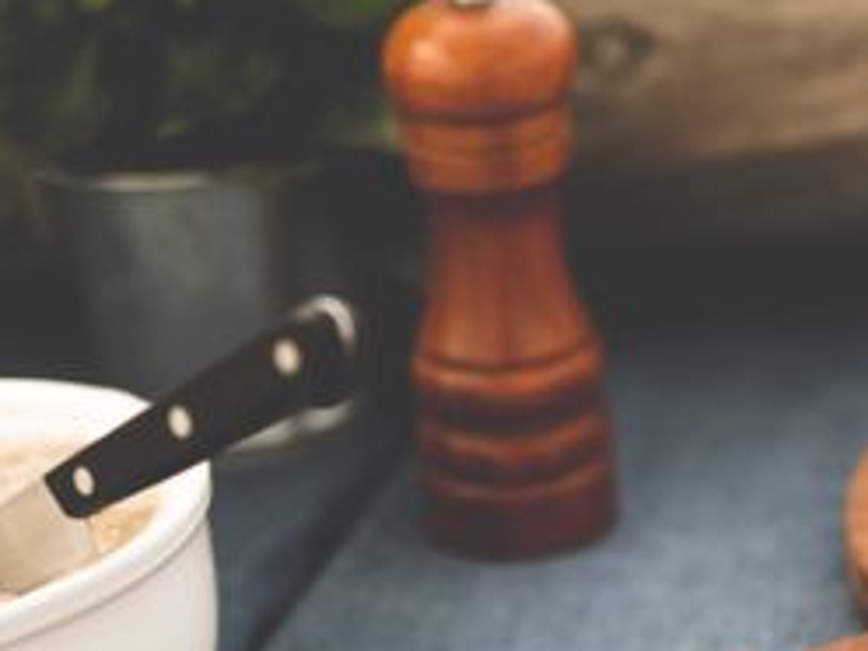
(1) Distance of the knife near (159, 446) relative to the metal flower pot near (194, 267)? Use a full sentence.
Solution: A straight line from the metal flower pot near (194, 267) to the knife near (159, 446) would be 23.0 cm long.
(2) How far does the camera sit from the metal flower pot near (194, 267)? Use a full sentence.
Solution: The distance between the lens and the metal flower pot near (194, 267) is 95.4 cm.
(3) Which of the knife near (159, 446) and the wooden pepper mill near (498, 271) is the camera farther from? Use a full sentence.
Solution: When the knife near (159, 446) and the wooden pepper mill near (498, 271) are compared by camera distance, the farther is the wooden pepper mill.
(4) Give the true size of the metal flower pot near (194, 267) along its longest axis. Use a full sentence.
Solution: Lengthwise, the metal flower pot near (194, 267) comes in at around 9.3 cm.
